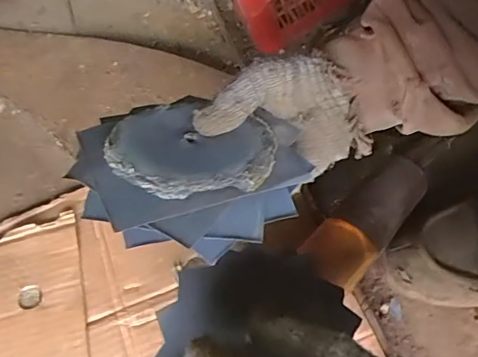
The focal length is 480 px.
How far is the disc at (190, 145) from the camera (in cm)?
35.0
